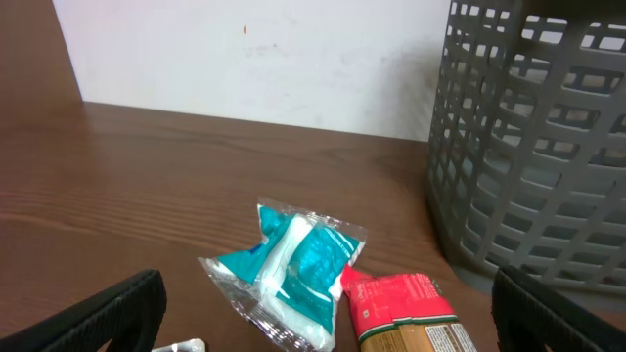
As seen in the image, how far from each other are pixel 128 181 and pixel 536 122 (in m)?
0.449

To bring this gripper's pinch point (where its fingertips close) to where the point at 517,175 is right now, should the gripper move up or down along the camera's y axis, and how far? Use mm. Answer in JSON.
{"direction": "up", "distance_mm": 34}

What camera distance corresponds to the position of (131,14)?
55.3 cm

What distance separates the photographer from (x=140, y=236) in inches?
13.27

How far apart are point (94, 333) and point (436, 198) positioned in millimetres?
365

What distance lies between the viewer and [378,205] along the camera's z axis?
1.373 feet

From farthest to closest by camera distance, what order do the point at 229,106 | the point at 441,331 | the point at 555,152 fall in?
1. the point at 229,106
2. the point at 441,331
3. the point at 555,152

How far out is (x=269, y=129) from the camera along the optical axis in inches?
23.58

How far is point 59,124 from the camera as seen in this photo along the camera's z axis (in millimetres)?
550

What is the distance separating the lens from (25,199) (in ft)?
1.222

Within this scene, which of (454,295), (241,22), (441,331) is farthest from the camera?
(241,22)

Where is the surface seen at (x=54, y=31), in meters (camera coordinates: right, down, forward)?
(-0.470, -0.260, 0.565)

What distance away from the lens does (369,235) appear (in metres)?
0.368

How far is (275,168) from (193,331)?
26.6 cm

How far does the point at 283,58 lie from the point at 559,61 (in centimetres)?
44.9

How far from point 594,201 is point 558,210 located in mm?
21

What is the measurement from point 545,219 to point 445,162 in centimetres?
12.7

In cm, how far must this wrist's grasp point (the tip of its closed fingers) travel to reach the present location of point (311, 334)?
13.9

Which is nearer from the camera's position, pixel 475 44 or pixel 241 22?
pixel 475 44

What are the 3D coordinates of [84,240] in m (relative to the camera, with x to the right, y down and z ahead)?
(-0.239, 0.066, 0.325)

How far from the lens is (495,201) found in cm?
24.8

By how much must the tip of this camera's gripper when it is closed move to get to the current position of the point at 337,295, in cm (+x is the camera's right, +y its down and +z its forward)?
(2.0, 7.0, 18.1)

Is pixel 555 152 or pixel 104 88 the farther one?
pixel 104 88

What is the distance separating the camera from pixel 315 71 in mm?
564

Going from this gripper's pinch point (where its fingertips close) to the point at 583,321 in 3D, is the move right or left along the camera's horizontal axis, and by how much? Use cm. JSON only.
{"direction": "right", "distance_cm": 5.3}

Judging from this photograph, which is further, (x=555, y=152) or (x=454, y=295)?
(x=454, y=295)

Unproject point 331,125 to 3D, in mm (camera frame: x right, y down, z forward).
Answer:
(30, -98, 614)
